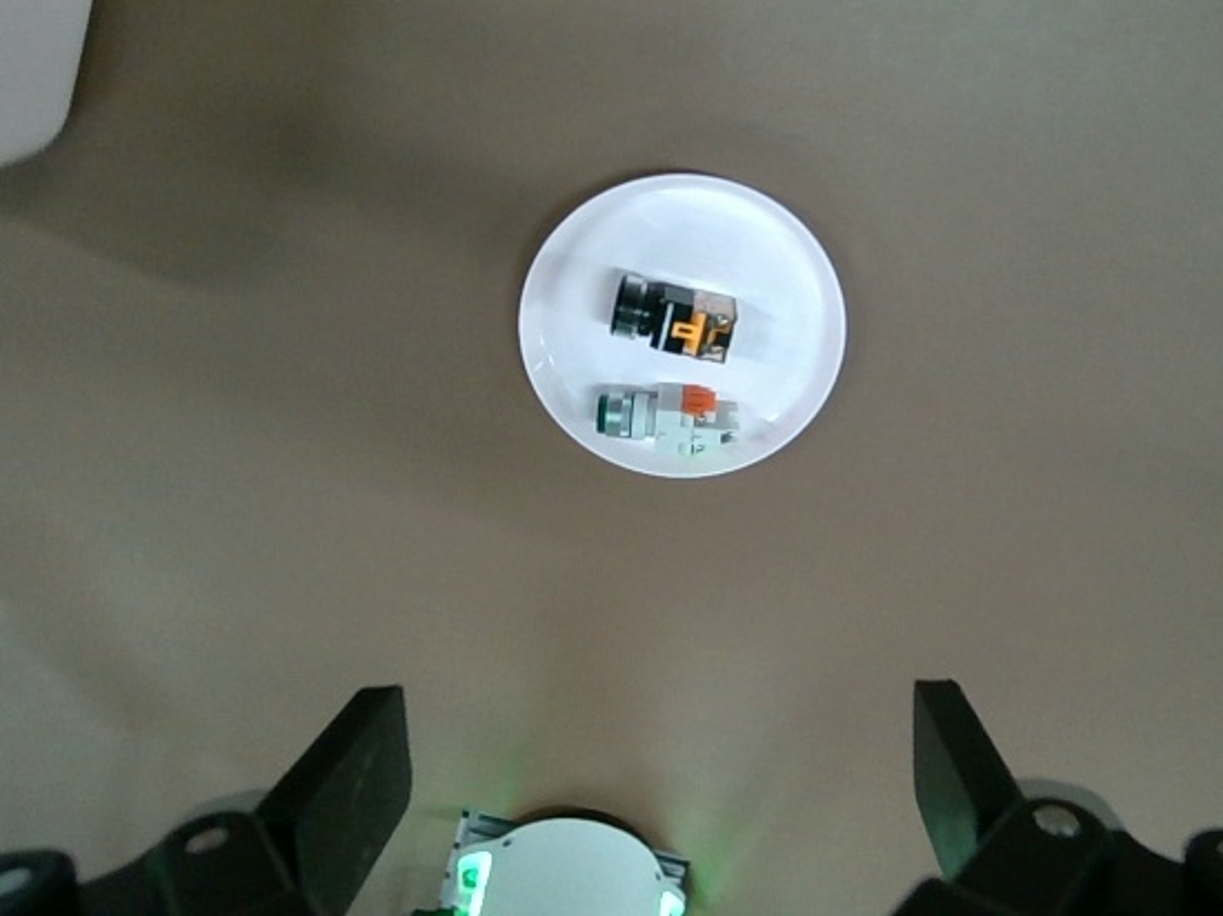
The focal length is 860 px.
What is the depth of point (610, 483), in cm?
54.8
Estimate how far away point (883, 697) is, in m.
0.623
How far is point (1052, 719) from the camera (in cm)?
63.3
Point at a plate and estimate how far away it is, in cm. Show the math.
Location: (703, 232)
Edge pixels: (519, 325), (843, 325)
Span in pixels = 843 - 519 = 324 px
Actual span ≈ 18.4 cm
Depth = focal length × actual span / span in pixels = 860 × 18.4 / 324 = 48.8 cm
